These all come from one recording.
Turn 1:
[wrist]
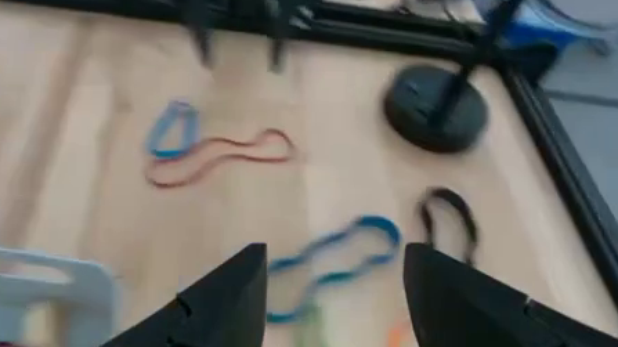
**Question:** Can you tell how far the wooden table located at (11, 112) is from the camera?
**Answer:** The wooden table located at (11, 112) appears at a camera distance of 0.417 m.

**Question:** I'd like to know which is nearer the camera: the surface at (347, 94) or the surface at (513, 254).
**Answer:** Out of the surface at (347, 94) and the surface at (513, 254), closest to the camera is the surface at (513, 254).

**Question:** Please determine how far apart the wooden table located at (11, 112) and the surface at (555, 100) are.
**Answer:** The direct distance between the wooden table located at (11, 112) and the surface at (555, 100) works out to 2.170 m.

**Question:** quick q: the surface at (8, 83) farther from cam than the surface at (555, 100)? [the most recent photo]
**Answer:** no

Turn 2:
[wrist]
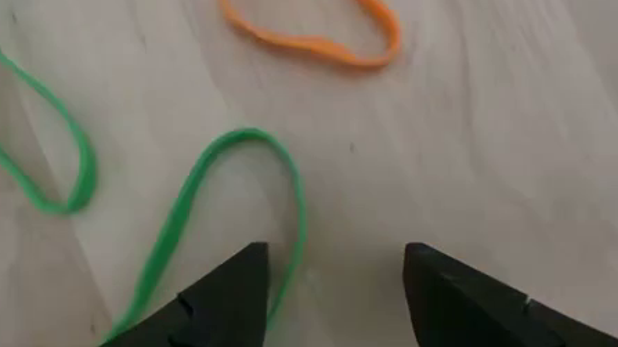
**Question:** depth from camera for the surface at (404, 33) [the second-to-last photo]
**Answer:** From where the picture was taken, the surface at (404, 33) is about 0.617 m away.

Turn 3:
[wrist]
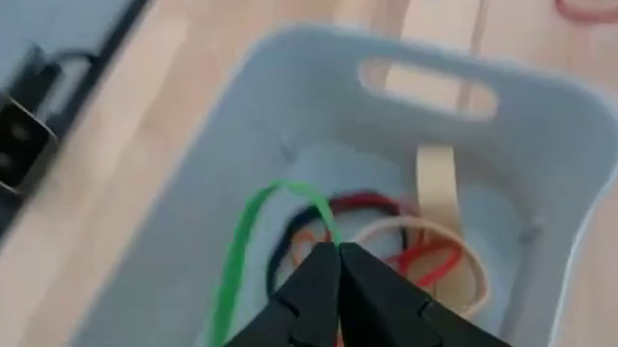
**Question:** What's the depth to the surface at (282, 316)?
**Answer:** The scene depth at the surface at (282, 316) is 0.068 m.

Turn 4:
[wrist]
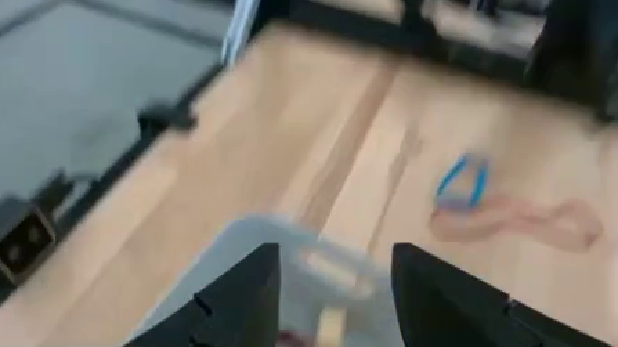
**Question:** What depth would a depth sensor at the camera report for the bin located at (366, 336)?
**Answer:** Looking through the camera, the bin located at (366, 336) is about 0.305 m away.

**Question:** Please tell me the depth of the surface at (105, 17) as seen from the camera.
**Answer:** The photo places the surface at (105, 17) at a depth of 1.981 m.

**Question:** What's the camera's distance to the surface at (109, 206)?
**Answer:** The scene depth at the surface at (109, 206) is 0.378 m.

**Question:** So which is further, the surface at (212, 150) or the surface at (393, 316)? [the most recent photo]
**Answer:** Looking at the surface at (212, 150) and the surface at (393, 316), the one further back is the surface at (212, 150).

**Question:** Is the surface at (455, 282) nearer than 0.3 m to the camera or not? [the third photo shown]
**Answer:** yes

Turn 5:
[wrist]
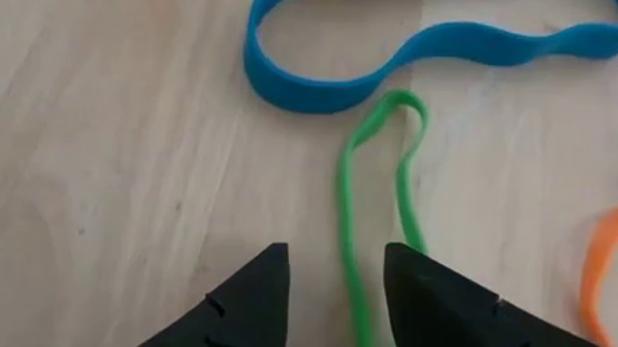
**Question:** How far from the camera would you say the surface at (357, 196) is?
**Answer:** From the look of it, the surface at (357, 196) is 0.124 m from the camera.

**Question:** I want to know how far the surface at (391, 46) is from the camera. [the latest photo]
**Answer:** The camera sees the surface at (391, 46) at a depth of 0.146 m.

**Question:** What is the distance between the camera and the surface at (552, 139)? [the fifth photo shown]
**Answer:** The photo places the surface at (552, 139) at a depth of 0.145 m.

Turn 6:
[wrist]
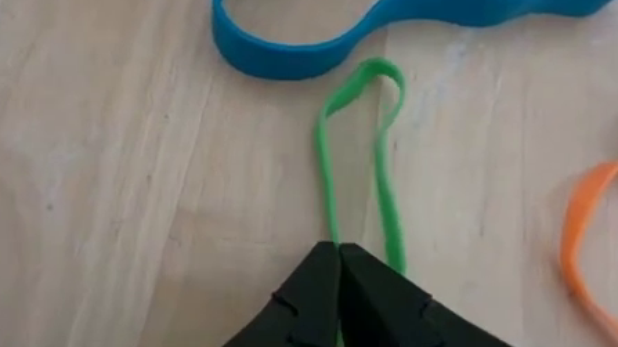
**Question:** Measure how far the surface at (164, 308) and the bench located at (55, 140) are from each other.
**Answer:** In the real scene, the surface at (164, 308) and the bench located at (55, 140) are separated by 0.045 m, point to point.

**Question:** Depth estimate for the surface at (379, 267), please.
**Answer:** The distance from the camera to the surface at (379, 267) comes out to 0.091 m.

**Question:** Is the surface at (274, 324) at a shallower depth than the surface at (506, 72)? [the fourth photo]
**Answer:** yes

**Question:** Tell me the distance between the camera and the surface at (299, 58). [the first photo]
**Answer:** The camera sees the surface at (299, 58) at a depth of 0.564 m.

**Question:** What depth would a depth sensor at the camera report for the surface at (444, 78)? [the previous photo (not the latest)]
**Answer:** The range from the camera to the surface at (444, 78) is 0.145 m.

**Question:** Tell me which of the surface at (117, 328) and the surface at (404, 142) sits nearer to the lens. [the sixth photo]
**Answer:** Between the surface at (117, 328) and the surface at (404, 142), the lens is nearest to the surface at (117, 328).

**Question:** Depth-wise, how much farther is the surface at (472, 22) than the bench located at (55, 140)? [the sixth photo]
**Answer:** Along the viewing axis, the surface at (472, 22) lies beyond the bench located at (55, 140) by 0.039 m.

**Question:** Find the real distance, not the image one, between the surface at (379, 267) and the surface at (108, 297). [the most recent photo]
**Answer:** Measured in 3D, the distance from the surface at (379, 267) to the surface at (108, 297) is 0.057 m.

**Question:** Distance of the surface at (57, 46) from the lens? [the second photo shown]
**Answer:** The camera is separated from the surface at (57, 46) by 0.113 m.

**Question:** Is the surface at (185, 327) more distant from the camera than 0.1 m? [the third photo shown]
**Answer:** yes

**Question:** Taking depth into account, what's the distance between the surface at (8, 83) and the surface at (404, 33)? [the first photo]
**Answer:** The distance from the surface at (8, 83) to the surface at (404, 33) is 0.475 m.

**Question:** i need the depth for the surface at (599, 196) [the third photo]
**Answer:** The scene depth at the surface at (599, 196) is 0.148 m.

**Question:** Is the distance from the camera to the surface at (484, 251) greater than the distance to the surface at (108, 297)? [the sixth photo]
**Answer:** yes

